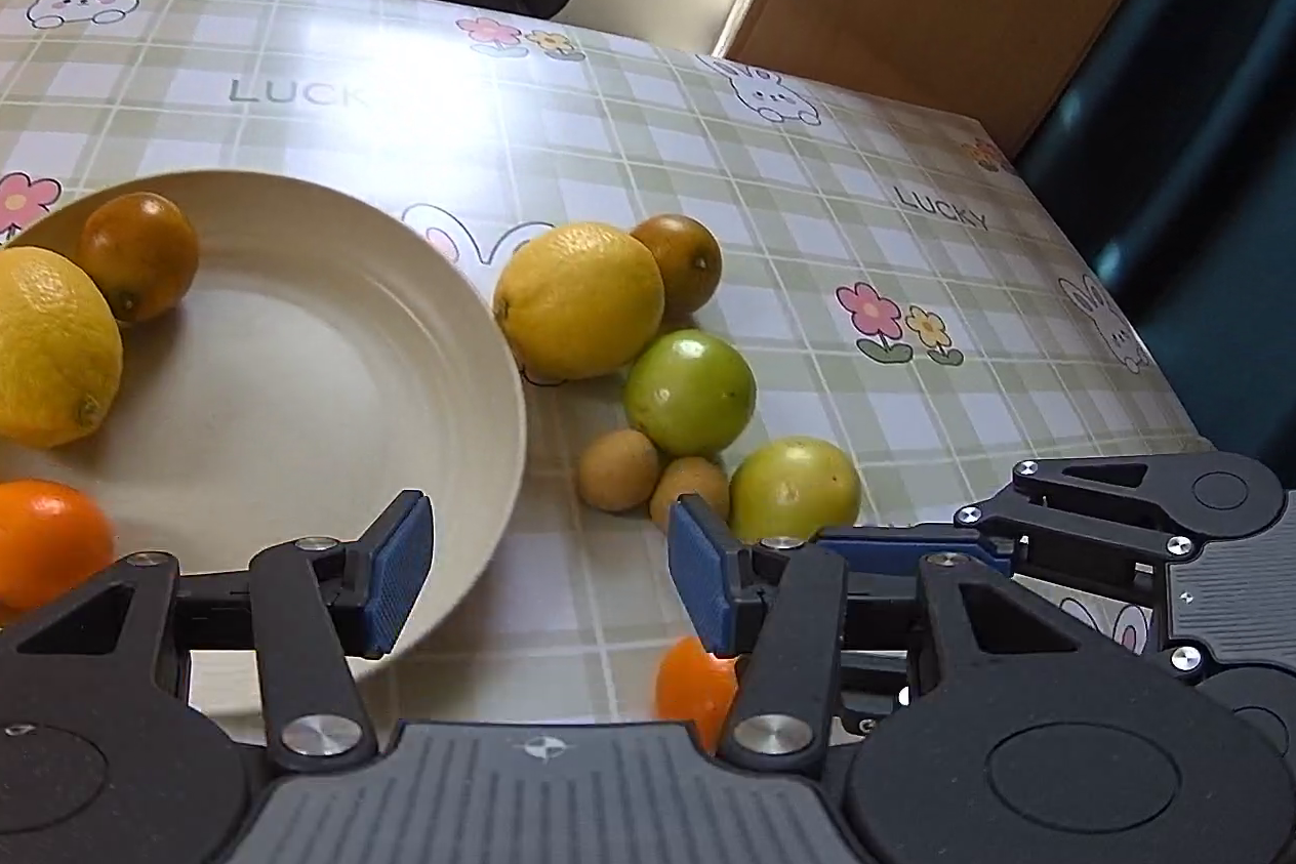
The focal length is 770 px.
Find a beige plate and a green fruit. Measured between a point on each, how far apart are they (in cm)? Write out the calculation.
Beige plate: at (331, 369), depth ~ 25.2 cm
Green fruit: at (690, 393), depth ~ 24.9 cm
Difference in the image plane ~ 12.0 cm
Depth difference = 25.2 - 24.9 = 0.3 cm
Total distance = sqrt(difference in the image plane**2 + depth difference**2) = sqrt(12.0**2 + 0.3**2) = 12.0 cm
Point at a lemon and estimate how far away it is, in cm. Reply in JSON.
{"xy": [29, 332], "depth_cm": 17.1}
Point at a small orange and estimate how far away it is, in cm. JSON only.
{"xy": [29, 540], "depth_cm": 15.4}
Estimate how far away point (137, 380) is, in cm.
22.5
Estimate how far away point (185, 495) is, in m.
0.21
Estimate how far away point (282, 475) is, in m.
0.22
